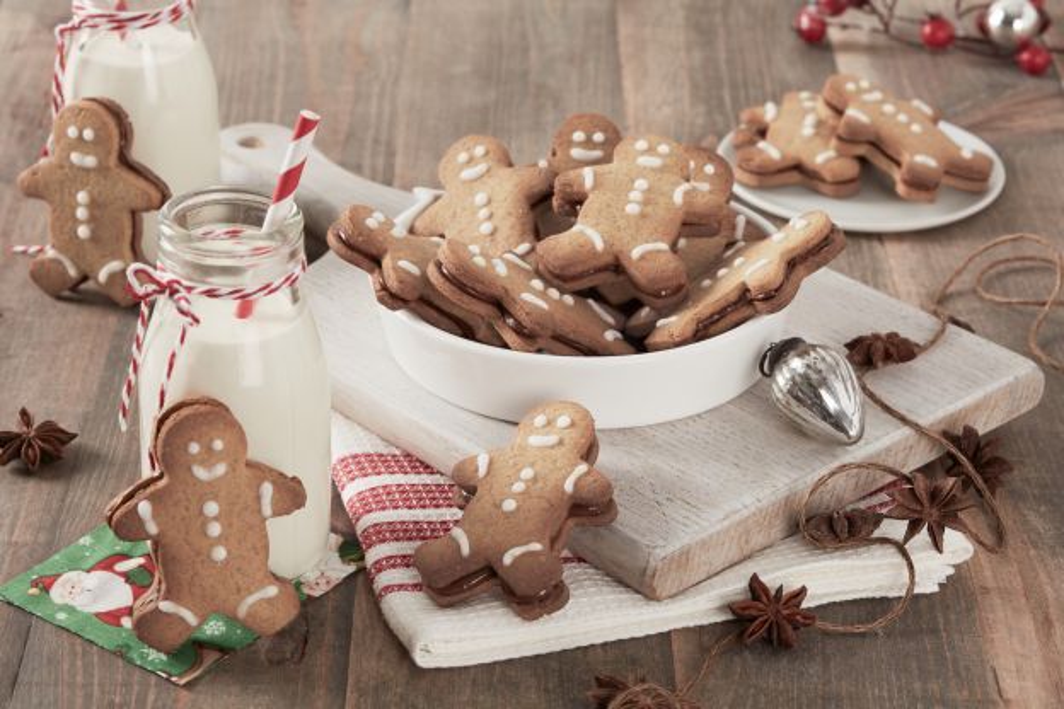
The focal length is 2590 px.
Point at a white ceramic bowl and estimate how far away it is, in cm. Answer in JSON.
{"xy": [585, 375], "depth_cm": 111.2}
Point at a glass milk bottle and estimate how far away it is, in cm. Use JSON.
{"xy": [244, 351], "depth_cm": 101.1}
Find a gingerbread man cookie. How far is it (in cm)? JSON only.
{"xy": [207, 527], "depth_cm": 99.8}
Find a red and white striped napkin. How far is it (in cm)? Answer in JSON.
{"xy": [594, 597], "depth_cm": 106.4}
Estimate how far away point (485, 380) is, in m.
1.127
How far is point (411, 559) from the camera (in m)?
1.075
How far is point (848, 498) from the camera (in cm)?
113.3
